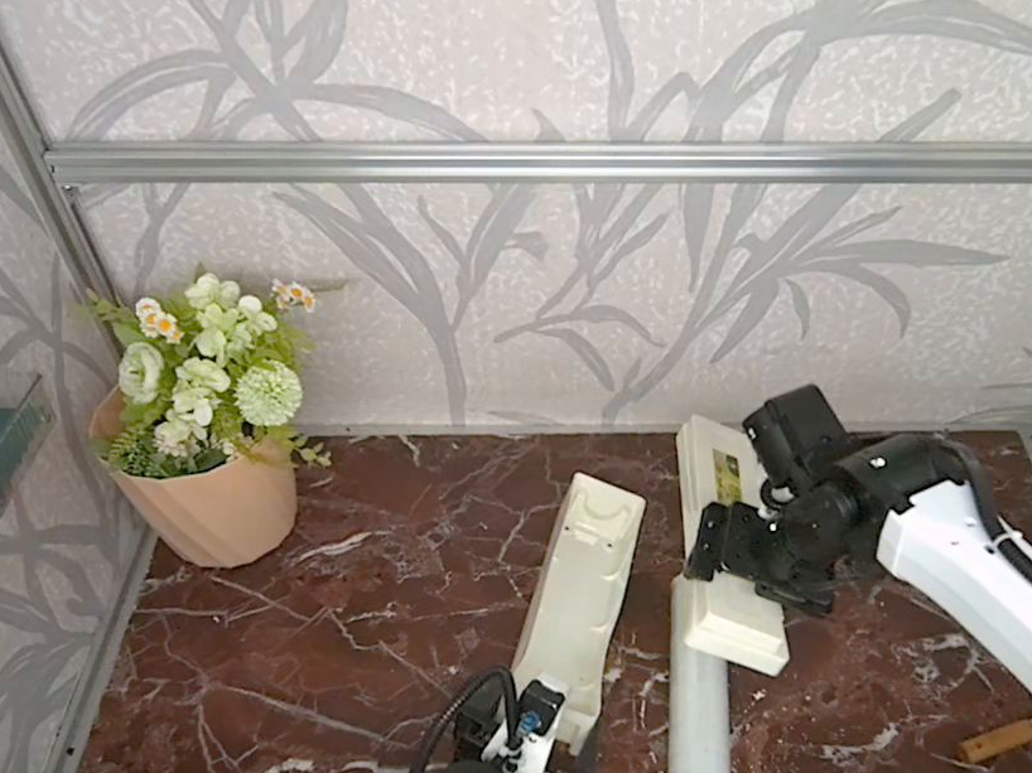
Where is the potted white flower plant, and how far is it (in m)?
(196, 418), 0.879 m
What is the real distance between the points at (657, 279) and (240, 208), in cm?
47.9
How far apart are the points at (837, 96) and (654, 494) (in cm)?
48.9
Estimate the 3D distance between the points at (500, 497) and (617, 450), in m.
0.172
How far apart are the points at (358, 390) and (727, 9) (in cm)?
63.9
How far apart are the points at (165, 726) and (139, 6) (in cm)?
70.1
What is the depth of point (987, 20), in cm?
87.5
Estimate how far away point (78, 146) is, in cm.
95.6
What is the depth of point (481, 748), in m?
0.763
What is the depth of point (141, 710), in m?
0.975
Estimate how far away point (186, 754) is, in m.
0.950
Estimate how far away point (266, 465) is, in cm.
97.4
